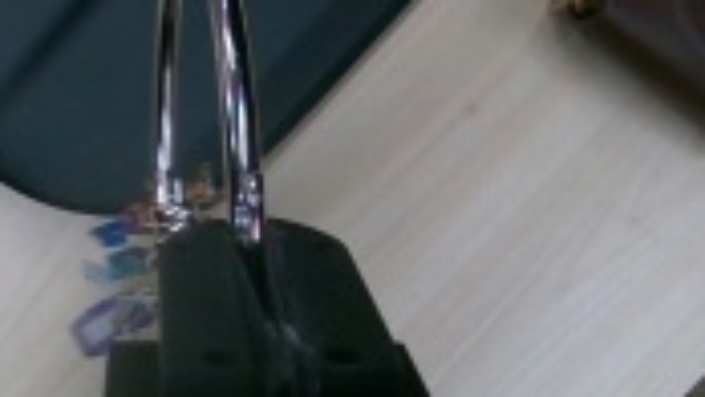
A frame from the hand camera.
* **nearest pick (the spot at [650, 362], the spot at [123, 257]):** the spot at [123, 257]
* **the spot at [447, 362] depth value:** 367 millimetres
* **range to the spot at [553, 119]:** 375 millimetres
* **more distant of the spot at [617, 257] / the spot at [62, 10]:** the spot at [617, 257]
* **the spot at [557, 103] distance from lens:** 375 millimetres
